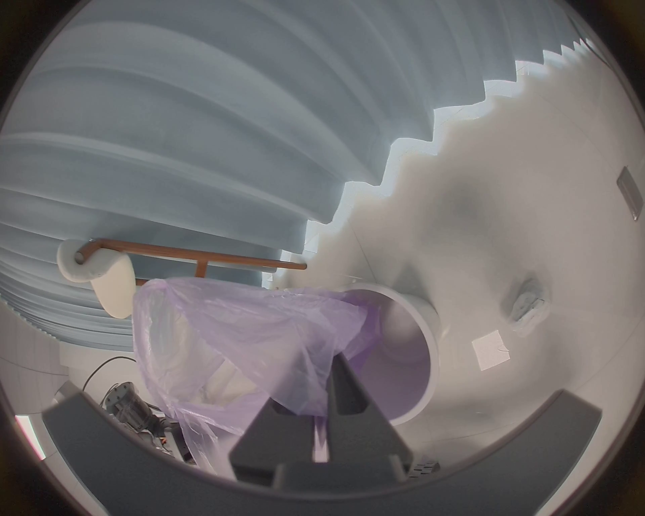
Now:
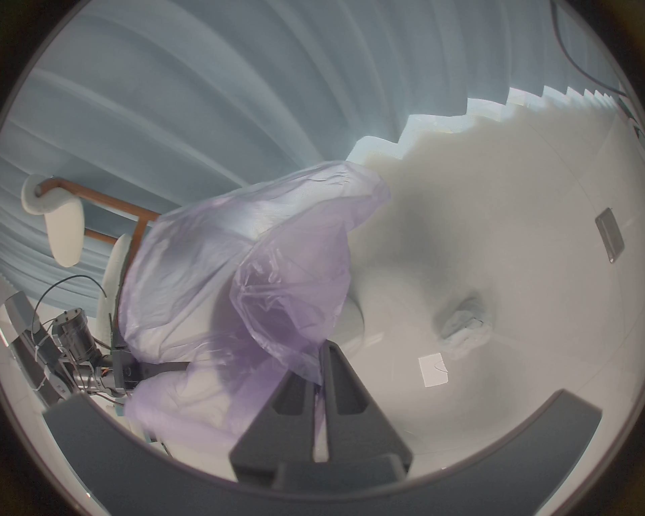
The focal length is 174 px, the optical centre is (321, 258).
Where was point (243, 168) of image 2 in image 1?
[291, 194]
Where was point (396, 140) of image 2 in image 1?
[430, 139]
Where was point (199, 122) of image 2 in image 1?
[241, 158]
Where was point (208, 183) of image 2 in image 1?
[255, 214]
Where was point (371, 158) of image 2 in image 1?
[409, 159]
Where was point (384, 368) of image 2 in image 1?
[462, 356]
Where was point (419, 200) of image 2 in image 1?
[467, 194]
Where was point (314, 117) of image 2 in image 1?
[355, 133]
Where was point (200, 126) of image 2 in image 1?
[243, 162]
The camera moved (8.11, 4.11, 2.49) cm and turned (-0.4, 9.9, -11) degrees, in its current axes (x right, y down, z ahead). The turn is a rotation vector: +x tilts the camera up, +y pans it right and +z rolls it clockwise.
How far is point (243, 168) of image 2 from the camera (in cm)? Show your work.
Match in image 1: (291, 194)
Lens distortion: too large to triangulate
Depth by eye ≈ 38.8 cm
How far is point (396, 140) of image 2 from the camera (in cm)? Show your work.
Match in image 1: (430, 139)
Lens distortion: too large to triangulate
Depth by eye ≈ 38.6 cm
